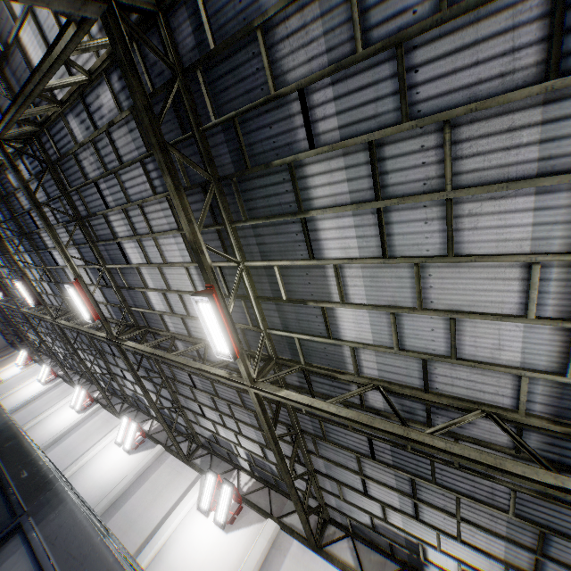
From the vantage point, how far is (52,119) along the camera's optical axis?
841cm

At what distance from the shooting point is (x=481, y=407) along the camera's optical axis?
5.01m

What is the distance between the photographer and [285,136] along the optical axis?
479 centimetres

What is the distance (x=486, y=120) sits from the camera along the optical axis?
3352 millimetres

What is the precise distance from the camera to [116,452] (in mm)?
16219

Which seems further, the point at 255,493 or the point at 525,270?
the point at 255,493

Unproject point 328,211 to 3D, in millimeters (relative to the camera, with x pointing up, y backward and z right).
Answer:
(1280, -4906, 744)

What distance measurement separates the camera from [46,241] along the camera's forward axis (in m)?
14.0

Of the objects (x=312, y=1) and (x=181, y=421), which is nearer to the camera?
(x=312, y=1)

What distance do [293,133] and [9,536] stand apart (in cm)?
610

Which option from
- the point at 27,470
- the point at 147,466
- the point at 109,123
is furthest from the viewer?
the point at 147,466

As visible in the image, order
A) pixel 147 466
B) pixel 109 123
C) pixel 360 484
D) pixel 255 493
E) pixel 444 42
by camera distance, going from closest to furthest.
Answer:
pixel 444 42 < pixel 109 123 < pixel 360 484 < pixel 255 493 < pixel 147 466

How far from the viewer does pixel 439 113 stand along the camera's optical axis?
3.50m

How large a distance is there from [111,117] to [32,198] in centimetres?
490

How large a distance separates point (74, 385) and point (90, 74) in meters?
25.0

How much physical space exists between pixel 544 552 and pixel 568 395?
433 centimetres

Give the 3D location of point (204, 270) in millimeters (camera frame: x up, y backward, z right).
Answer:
(300, -5812, -1644)

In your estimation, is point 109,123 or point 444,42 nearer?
point 444,42

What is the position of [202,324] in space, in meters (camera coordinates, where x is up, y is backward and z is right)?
(-0.83, -6.14, -1.77)

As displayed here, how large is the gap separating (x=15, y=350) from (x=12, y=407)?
55.0 ft

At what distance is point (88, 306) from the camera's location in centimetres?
1058

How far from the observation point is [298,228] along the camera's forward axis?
18.1 feet

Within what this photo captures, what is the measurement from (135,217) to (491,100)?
28.3 feet
